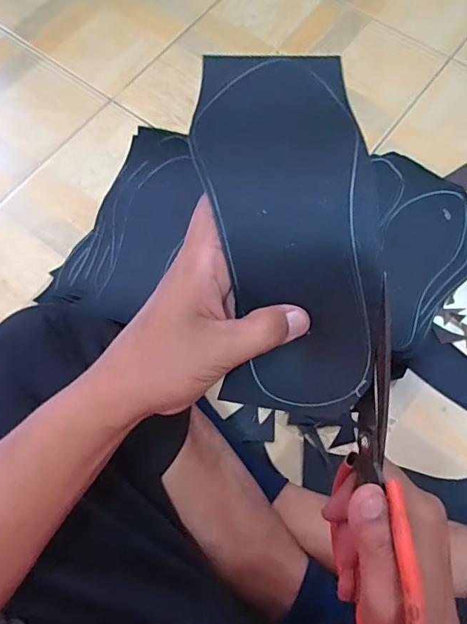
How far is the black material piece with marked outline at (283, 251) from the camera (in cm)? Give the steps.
Endpoints: (272, 56), (315, 419)
True size: about 22.0 cm
Size in pixels = sqrt((315 - 272)^2 + (419 - 56)^2) = 366 px
Focal length: about 470 px
Depth = focal length * true size / size in pixels = 470 * 22.0 / 366 = 28.3 cm
